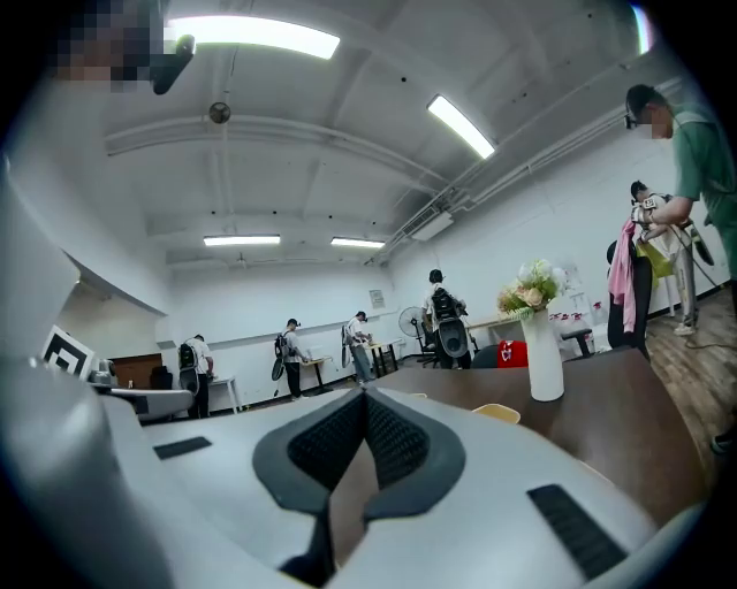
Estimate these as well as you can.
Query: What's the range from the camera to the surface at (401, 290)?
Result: 4.78 metres
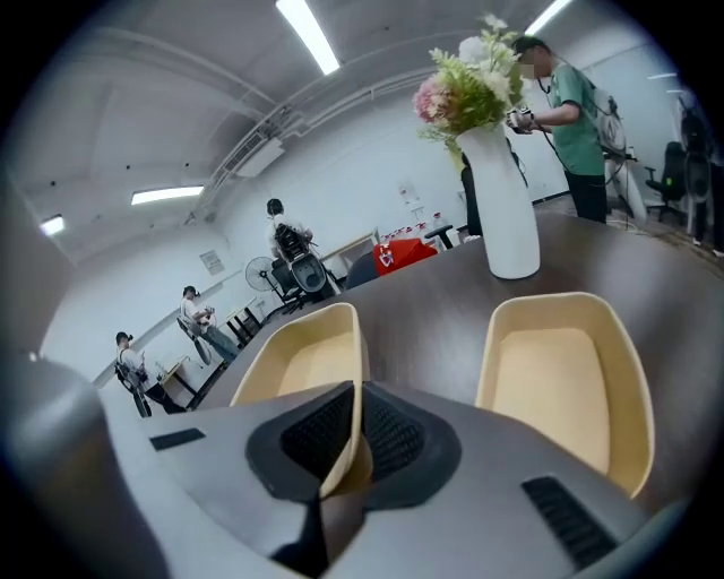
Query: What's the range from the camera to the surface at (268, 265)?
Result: 3.29 metres
